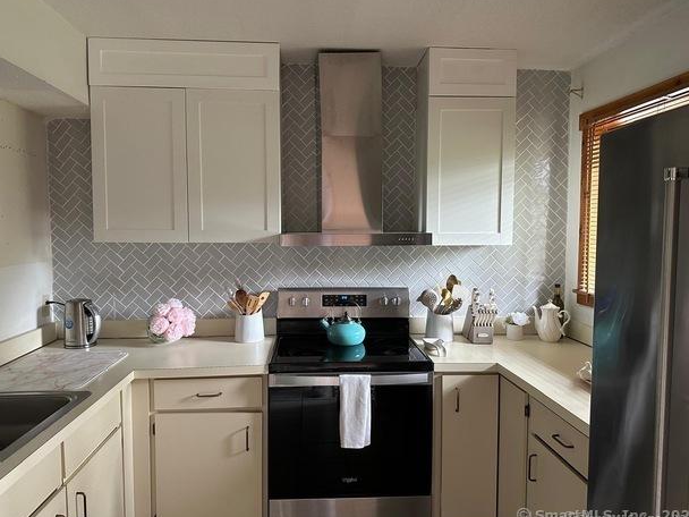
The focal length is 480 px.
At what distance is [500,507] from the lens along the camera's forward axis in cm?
213

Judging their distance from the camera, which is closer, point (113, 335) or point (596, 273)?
point (596, 273)

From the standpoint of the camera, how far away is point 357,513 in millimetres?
2089

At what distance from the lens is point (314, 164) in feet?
8.47

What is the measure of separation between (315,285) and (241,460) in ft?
3.16

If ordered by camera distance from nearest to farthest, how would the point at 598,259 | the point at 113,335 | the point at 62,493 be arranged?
the point at 598,259
the point at 62,493
the point at 113,335

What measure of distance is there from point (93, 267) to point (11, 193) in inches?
20.6

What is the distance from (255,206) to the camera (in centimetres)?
229

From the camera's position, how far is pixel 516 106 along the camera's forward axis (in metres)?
2.56

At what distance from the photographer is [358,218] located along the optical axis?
2396 mm

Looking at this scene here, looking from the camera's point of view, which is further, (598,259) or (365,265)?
(365,265)

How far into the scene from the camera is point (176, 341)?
7.96 feet

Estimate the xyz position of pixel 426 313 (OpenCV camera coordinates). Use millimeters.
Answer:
(456, 305, 2643)

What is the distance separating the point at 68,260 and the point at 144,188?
2.23 ft

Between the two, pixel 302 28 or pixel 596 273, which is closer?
pixel 596 273

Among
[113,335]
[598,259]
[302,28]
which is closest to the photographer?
[598,259]

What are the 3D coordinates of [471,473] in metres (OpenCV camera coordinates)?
(0.57, 0.96, 2.14)

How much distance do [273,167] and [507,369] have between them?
139 centimetres

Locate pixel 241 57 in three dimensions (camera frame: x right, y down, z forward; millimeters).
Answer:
(-481, -943, 2230)

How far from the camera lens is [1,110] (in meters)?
2.11

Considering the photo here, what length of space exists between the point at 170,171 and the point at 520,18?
1.69 m

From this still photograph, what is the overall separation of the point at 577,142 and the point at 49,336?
9.67ft

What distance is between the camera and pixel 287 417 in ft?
6.70
